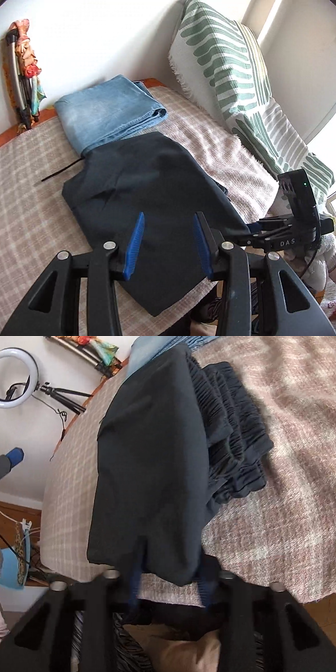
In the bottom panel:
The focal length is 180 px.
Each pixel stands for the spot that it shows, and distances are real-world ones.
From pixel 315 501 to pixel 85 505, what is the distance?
39.8 cm

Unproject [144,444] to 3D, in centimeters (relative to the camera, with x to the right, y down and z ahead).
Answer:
(-2.2, -5.6, 15.9)

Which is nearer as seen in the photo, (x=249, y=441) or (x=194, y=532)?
(x=194, y=532)

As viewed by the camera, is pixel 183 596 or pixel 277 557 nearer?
pixel 277 557

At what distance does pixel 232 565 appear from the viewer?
6.20 inches

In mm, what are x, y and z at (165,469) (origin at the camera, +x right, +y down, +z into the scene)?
(-2, -25, 130)

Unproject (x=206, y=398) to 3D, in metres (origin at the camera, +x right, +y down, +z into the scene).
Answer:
(0.031, -0.083, 0.120)

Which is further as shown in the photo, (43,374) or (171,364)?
(43,374)

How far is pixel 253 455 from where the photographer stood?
0.401 ft

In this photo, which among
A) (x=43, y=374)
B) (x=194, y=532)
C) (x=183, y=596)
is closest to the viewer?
(x=194, y=532)

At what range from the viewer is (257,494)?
0.503 feet

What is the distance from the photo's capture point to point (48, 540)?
523 mm

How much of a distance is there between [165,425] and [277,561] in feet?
0.498

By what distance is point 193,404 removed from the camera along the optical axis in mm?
117

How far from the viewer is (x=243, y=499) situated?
162mm

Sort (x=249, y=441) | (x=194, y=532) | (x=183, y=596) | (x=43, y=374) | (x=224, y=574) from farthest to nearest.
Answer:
(x=43, y=374) → (x=183, y=596) → (x=249, y=441) → (x=194, y=532) → (x=224, y=574)

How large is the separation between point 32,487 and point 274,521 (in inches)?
60.54

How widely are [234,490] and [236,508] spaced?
3.3 cm

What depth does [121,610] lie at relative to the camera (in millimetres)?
66

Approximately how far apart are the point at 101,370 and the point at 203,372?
0.442m

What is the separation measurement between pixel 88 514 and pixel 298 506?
0.363 metres

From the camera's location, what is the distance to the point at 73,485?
0.426 m

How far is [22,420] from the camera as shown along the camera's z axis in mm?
527
